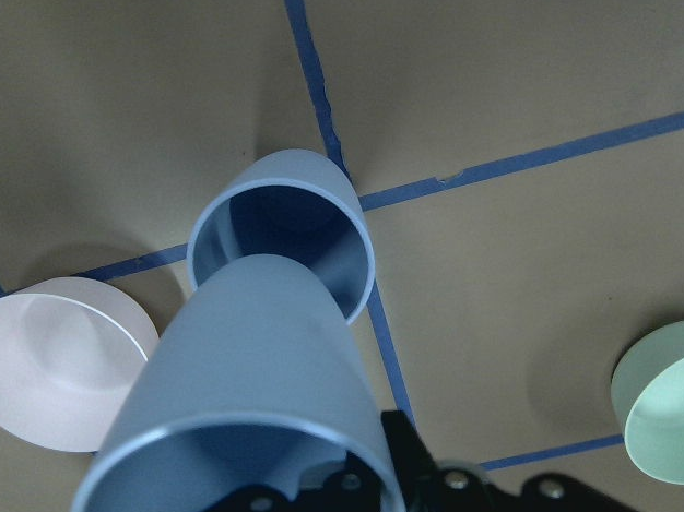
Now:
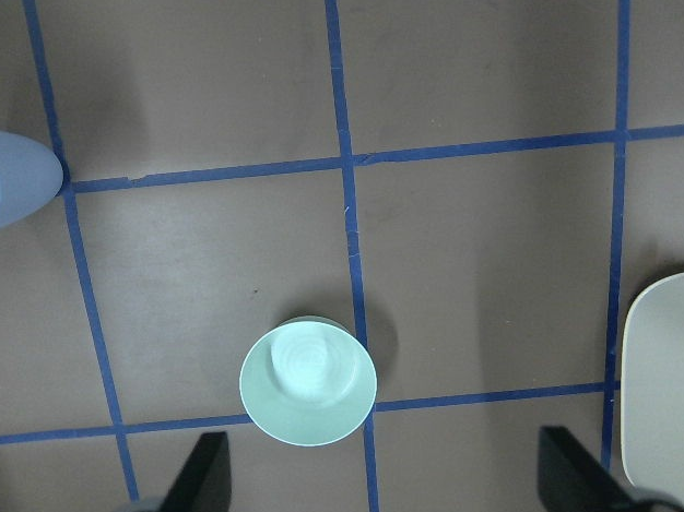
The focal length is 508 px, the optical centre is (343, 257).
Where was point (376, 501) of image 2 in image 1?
out of view
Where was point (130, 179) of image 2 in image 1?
[440, 179]
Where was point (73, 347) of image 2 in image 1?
hidden
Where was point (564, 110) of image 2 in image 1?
out of view
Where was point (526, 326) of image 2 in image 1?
out of view
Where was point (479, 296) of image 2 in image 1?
out of view
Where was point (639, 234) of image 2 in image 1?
out of view
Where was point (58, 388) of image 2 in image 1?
hidden
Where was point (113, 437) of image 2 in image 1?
hidden
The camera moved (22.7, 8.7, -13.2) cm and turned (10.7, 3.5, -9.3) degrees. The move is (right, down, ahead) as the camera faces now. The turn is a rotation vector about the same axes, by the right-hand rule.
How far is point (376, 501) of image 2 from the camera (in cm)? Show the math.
Same point in image 1: out of view, so can't triangulate
Estimated depth: about 52.2 cm
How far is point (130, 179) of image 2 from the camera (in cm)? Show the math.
Same point in image 1: (440, 179)
Lens distortion: small
Without the rotation = (440, 179) rotated by (-10.7, -3.5, 9.3) degrees = (411, 288)
Parallax in x = 411 - 130 = 281 px
Pixels from centre = 411 - 343 = 68 px
Depth = (focal length * move right - pixels from centre * move ahead) / parallax = (508 * 22.7 - 68 * (-13.2)) / 281 = (11531.6 - (-897.6)) / 281 = 12429.2 / 281 = 44.2 cm
